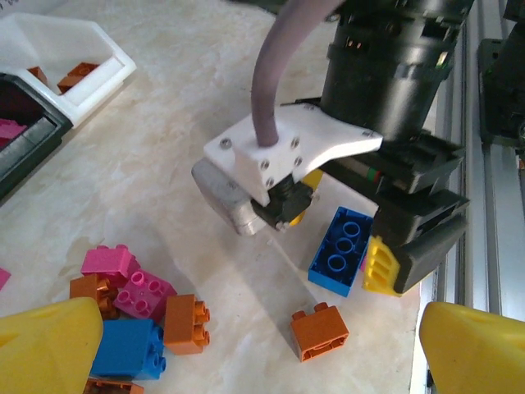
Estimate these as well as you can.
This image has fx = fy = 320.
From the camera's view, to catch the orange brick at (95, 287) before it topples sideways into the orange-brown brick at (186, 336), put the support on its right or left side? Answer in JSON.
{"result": "right"}
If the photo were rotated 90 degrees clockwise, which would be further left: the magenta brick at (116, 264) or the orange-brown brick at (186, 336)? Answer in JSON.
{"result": "the orange-brown brick"}
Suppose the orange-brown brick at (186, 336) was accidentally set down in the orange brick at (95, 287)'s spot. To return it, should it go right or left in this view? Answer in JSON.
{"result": "right"}
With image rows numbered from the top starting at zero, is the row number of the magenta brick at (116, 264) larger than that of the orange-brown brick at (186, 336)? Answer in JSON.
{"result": "no"}
